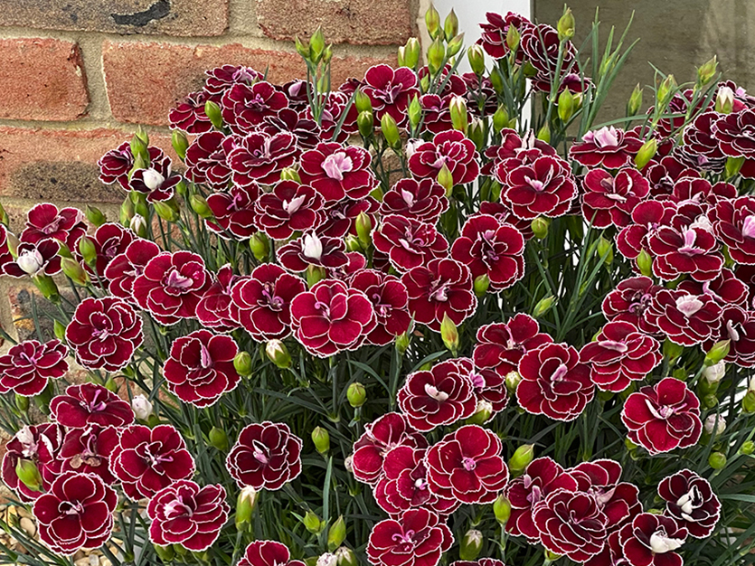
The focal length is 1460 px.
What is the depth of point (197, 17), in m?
1.02
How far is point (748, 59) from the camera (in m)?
1.20
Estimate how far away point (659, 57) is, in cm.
120.0
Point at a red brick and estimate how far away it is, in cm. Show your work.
Location: (187, 65)
Opposite edges: (106, 79), (393, 54)
Apparent size = √((393 - 106)² + (79 - 54)²) = 288 px
Real size ≈ 20.6 cm
Distance = focal length · real size / apparent size = 1460 · 20.6 / 288 = 104.4 cm
